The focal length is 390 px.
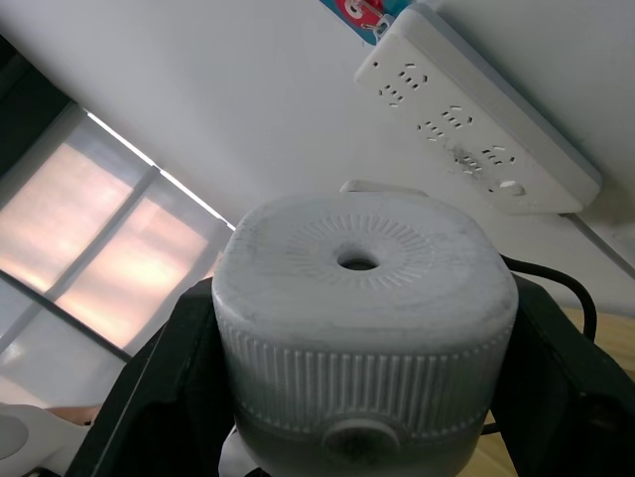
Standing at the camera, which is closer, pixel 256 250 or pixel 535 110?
pixel 256 250

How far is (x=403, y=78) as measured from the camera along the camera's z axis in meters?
0.27

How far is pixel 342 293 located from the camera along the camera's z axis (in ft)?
0.22

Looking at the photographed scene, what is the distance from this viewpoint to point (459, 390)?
0.06 metres

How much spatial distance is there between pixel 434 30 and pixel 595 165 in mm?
144

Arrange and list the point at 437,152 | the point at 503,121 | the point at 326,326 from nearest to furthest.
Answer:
1. the point at 326,326
2. the point at 503,121
3. the point at 437,152

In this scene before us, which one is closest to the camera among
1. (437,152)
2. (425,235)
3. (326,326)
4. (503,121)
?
(326,326)

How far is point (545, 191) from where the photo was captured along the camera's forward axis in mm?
270

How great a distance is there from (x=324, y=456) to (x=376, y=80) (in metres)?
0.28

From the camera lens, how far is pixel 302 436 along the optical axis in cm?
6.7

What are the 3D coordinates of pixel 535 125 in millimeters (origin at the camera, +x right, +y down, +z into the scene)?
(140, -73, 248)

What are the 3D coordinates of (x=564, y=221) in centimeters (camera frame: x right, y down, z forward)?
(20.8, -1.4, 32.5)

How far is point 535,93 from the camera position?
249 mm

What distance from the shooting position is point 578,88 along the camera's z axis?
0.23 metres

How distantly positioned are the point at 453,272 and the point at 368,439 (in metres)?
0.03

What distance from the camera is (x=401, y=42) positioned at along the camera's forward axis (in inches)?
9.57

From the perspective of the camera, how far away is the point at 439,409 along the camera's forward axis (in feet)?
0.21

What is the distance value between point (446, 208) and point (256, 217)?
0.05 meters

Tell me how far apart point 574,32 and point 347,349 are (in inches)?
9.19

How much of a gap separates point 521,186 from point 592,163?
46mm

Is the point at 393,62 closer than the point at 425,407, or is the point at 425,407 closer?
the point at 425,407

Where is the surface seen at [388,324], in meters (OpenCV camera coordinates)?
(0.011, 0.013, 0.060)
